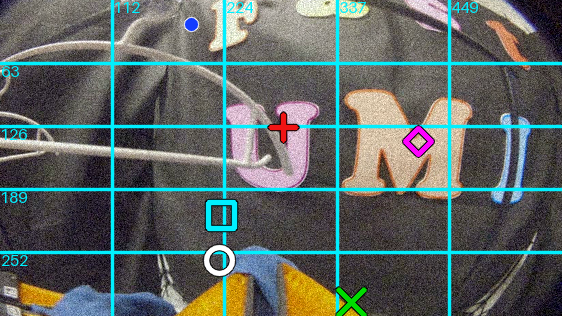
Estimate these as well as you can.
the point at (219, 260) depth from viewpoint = 69.2 cm
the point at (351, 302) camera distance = 54.6 cm
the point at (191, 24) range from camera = 75.2 cm
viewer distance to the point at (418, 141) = 46.5 cm
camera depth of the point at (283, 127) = 59.7 cm
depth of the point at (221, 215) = 68.4 cm
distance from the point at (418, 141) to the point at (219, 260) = 77.7 cm
